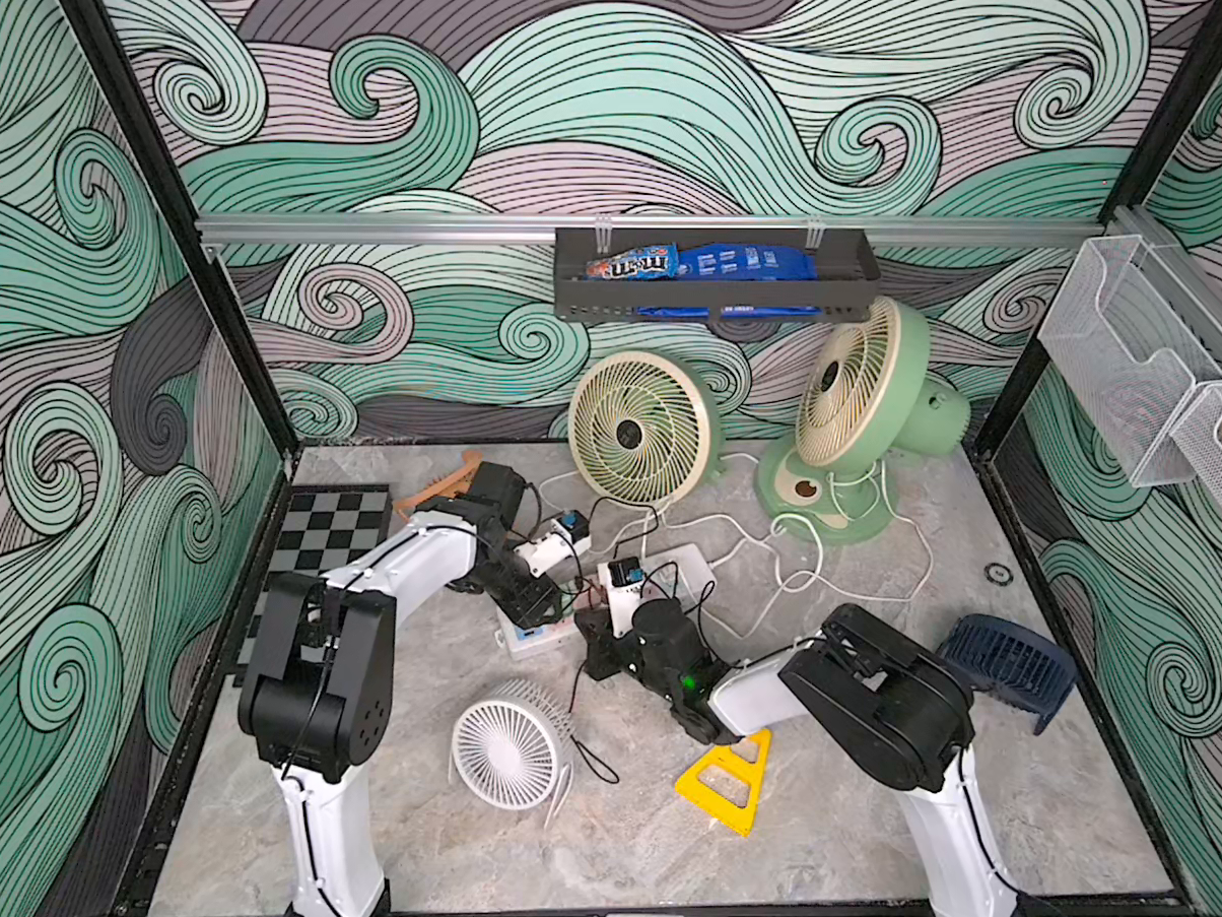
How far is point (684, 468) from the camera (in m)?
1.043
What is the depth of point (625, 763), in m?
0.891
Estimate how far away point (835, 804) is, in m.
0.857
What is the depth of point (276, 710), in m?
0.528
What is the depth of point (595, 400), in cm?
109.3
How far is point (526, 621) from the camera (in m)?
0.862
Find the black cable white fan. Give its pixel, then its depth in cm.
(512, 749), 79.7 cm
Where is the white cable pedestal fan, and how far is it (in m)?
(830, 484), 1.104 m
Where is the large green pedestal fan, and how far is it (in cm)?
(870, 400), 87.6 cm
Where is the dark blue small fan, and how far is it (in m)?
(1026, 670), 0.830 m
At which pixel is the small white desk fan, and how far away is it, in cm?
(507, 746), 79.9 cm
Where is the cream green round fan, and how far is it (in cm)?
(646, 429), 105.2 cm
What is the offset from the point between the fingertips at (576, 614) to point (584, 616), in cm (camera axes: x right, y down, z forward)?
1.0, -0.1, -2.5
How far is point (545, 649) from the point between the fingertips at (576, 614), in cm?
6.1
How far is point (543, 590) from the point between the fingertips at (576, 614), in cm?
12.7
